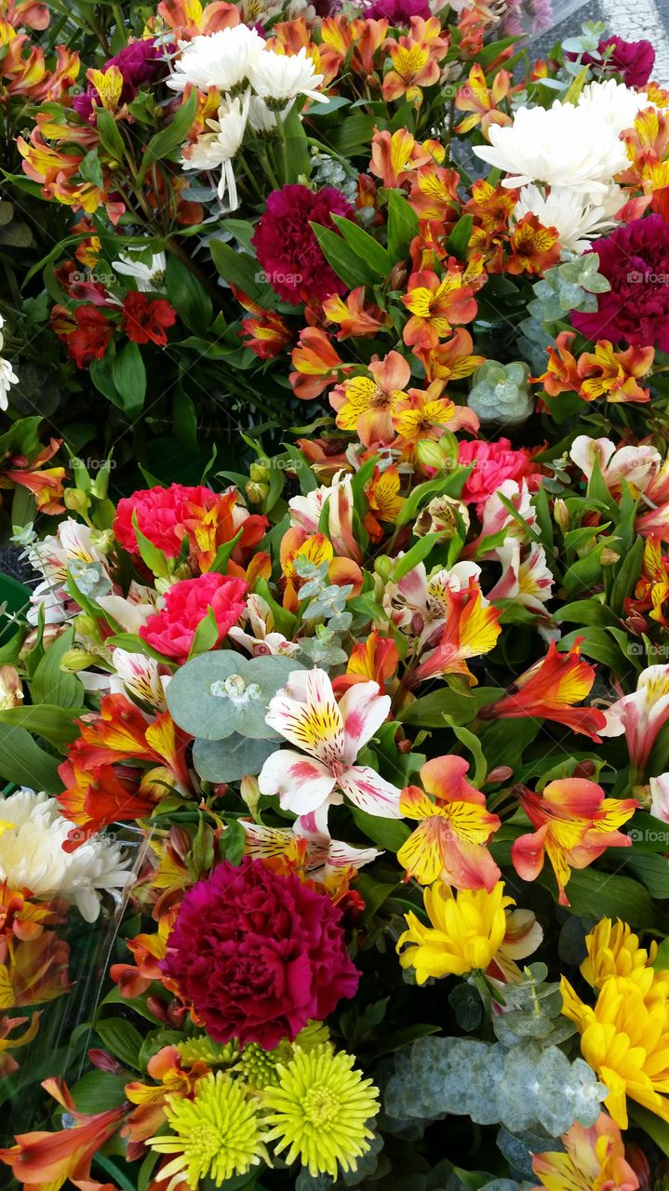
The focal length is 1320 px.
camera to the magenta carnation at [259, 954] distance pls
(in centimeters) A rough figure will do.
49 centimetres.
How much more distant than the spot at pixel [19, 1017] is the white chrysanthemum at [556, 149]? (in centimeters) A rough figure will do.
24 centimetres.
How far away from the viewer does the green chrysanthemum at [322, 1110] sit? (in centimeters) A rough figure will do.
49 centimetres.
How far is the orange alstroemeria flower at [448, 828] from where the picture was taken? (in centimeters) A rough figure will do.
51 centimetres.
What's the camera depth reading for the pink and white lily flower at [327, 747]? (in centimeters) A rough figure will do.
53 centimetres.
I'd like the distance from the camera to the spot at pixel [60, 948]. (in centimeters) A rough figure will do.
56 centimetres.
